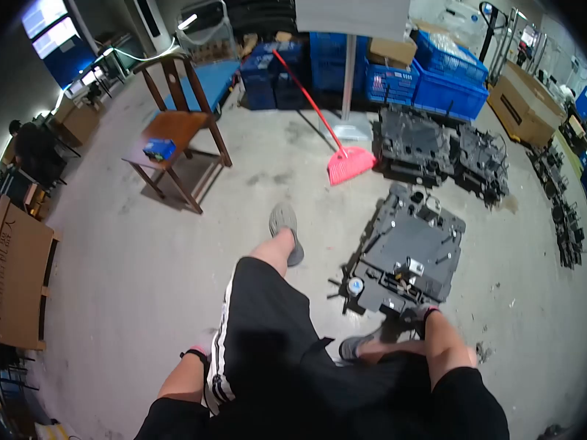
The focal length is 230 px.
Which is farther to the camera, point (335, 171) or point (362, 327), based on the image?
point (335, 171)

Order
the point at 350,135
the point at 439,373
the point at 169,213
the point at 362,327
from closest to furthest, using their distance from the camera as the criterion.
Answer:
the point at 439,373
the point at 362,327
the point at 169,213
the point at 350,135

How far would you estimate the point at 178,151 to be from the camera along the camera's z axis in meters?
0.873

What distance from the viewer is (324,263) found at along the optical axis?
0.988m

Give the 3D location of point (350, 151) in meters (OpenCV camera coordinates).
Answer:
(0.315, -0.383, 1.178)

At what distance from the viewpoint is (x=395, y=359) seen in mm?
469

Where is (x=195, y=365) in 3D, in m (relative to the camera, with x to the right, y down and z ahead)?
(-0.249, 0.364, 0.440)

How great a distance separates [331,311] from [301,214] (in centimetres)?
47.8

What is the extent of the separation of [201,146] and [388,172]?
1013 mm

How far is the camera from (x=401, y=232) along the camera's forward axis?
84.1cm

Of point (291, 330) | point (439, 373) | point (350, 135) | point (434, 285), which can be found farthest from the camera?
point (350, 135)

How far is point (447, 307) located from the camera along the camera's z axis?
828 millimetres

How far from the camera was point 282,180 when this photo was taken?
118.8 cm

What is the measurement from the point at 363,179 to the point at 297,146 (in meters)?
0.427

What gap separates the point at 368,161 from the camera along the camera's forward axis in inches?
46.69

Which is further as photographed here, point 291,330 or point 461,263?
point 461,263

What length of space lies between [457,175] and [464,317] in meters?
0.809

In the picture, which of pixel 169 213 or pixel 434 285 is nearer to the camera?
pixel 434 285

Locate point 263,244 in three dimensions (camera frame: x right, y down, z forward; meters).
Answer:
(-0.096, 0.079, 0.716)

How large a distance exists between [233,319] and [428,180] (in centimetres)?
120.3

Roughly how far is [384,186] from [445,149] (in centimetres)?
43.8

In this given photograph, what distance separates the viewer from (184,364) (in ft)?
1.415

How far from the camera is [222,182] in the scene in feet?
4.001
